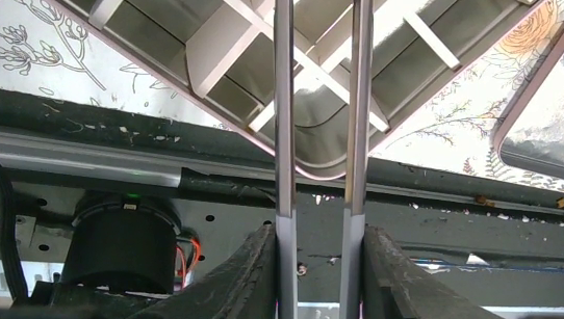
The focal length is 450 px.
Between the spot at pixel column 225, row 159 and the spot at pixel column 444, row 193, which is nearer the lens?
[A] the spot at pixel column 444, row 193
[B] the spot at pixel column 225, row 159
[B] the spot at pixel column 225, row 159

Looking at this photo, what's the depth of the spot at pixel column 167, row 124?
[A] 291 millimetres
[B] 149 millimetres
[A] 291 millimetres

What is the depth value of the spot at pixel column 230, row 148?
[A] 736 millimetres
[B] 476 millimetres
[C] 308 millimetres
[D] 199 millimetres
[C] 308 millimetres

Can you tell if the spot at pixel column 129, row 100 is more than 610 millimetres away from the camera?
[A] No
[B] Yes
[A] No

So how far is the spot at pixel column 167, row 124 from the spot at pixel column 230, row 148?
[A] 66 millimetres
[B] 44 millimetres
[B] 44 millimetres

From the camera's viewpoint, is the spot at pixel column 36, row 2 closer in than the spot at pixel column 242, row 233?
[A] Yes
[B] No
[A] Yes

